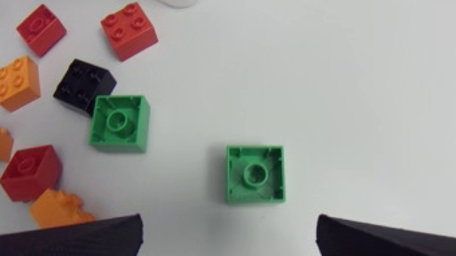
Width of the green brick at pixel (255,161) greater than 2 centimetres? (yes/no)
yes

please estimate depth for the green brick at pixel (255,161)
16.9 centimetres

